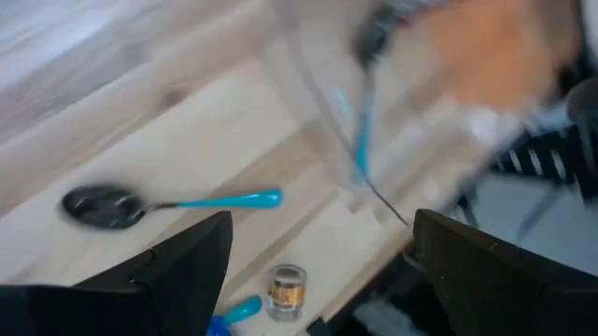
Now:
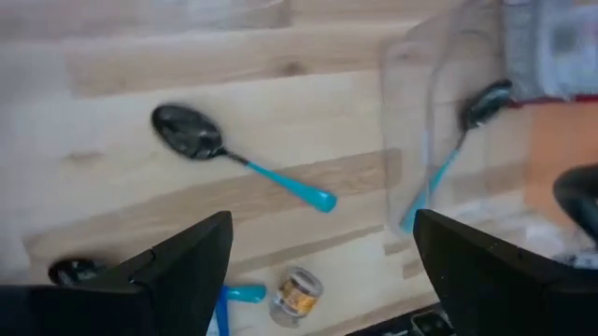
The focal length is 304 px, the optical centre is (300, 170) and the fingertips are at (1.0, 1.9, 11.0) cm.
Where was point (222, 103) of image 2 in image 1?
[123, 163]
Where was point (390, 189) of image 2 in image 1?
[326, 158]
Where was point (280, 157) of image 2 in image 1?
[205, 182]
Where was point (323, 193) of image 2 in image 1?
[265, 192]
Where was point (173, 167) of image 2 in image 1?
[111, 243]
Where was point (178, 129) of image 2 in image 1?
[98, 207]
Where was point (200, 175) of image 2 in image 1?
[140, 237]
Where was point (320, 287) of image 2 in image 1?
[303, 273]
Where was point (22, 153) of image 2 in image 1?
out of view
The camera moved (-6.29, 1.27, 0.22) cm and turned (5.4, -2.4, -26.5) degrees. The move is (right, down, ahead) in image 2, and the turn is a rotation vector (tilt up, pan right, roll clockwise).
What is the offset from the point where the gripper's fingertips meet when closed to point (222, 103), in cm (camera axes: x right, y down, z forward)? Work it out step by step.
In image 1: (123, 163)
Lens distortion: small
With the camera's turn undone = (123, 163) rotated by (-5.4, 2.4, 26.5) degrees = (155, 117)
Disparity in x = 155 - 222 = -67 px
Pixels from centre = 155 - 300 = -145 px
Depth = (focal length * move right - pixels from centre * move ahead) / disparity = (304 * (-6.29) - (-145) * 0.22) / (-67) = (-1912.16 - (-31.9)) / (-67) = -1880.26 / (-67) = 28.1 cm
Right of the camera = (x - centre x) * depth / focal length = (222 - 300) * 28.1 / 304 = -7.2 cm
Down from the camera = (y - centre y) * depth / focal length = (103 - 170) * 28.1 / 304 = -6.2 cm
From the fingertips = (right, down, depth) - fingertips = (-7.2, -6.2, 28.1) - (1.0, 1.9, 11.0) = (-8.2, -8.1, 17.1) cm
Is that point where the fingertips would close? no
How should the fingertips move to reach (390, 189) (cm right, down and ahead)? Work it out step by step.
In image 1: (326, 158)
Lens distortion: small
With the camera's turn undone = (326, 158) rotated by (-5.4, 2.4, 26.5) degrees = (335, 202)
Disparity in x = 335 - 390 = -55 px
Pixels from centre = 335 - 300 = 35 px
Depth = (focal length * move right - pixels from centre * move ahead) / disparity = (304 * (-6.29) - 35 * 0.22) / (-55) = (-1912.16 - 7.7) / (-55) = -1919.86 / (-55) = 34.9 cm
Right of the camera = (x - centre x) * depth / focal length = (390 - 300) * 34.9 / 304 = 10.3 cm
Down from the camera = (y - centre y) * depth / focal length = (189 - 170) * 34.9 / 304 = 2.2 cm
From the fingertips = (right, down, depth) - fingertips = (10.3, 2.2, 34.9) - (1.0, 1.9, 11.0) = (9.3, 0.3, 23.9) cm
Is that point where the fingertips would close? no
